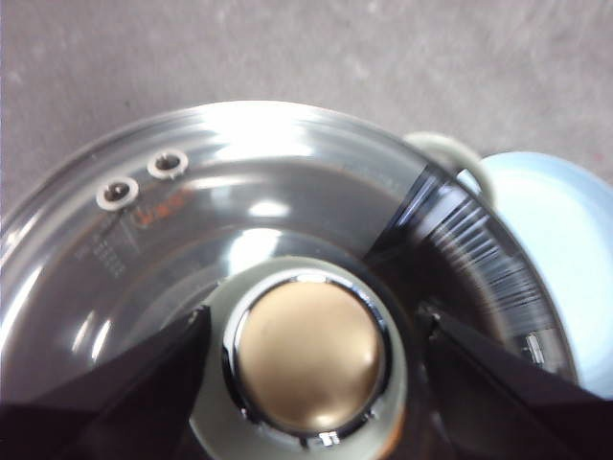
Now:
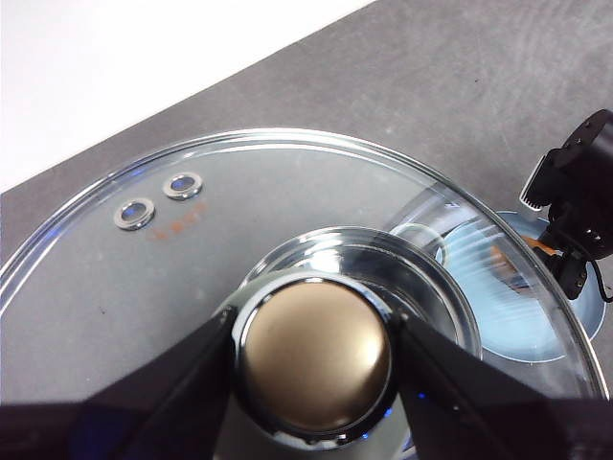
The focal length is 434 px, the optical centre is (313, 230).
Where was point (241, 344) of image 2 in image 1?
moved
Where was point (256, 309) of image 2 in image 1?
moved
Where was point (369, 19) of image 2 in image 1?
out of view
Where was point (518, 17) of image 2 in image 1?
out of view
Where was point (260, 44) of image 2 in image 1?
out of view
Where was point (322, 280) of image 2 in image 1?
moved
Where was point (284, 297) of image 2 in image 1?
moved
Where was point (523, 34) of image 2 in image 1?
out of view
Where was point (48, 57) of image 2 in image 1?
out of view
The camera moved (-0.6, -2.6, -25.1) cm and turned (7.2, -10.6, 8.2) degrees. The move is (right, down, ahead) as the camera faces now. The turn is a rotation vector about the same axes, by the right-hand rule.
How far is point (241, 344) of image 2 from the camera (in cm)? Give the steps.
In image 1: it moved, so can't triangulate
Depth by eye ≈ 10.9 cm
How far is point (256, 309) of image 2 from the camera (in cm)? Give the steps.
In image 1: it moved, so can't triangulate
Depth by eye ≈ 11.2 cm
